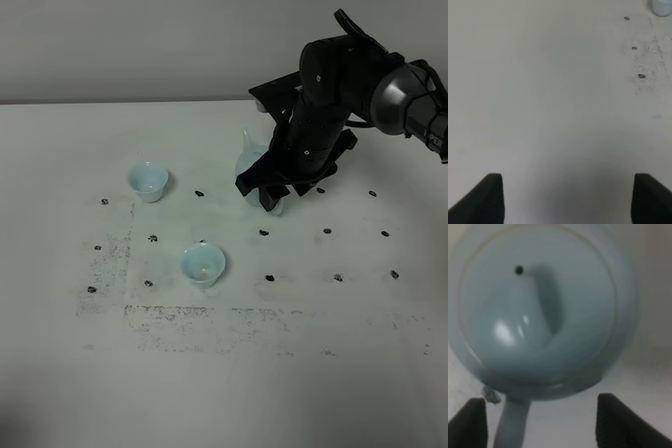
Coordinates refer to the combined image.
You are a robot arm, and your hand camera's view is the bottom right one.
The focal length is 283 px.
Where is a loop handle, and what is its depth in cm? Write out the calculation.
Location: (513, 425)
Edge pixels: (499, 422), (525, 427)
Size in pixels = √((525 − 499)² + (427 − 422)²) = 26 px
Actual size ≈ 1.6 cm
Distance from the camera = focal length × actual size / size in pixels = 283 × 1.6 / 26 = 17.4 cm
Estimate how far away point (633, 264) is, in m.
0.151
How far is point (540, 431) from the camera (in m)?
0.172
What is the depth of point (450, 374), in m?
0.171
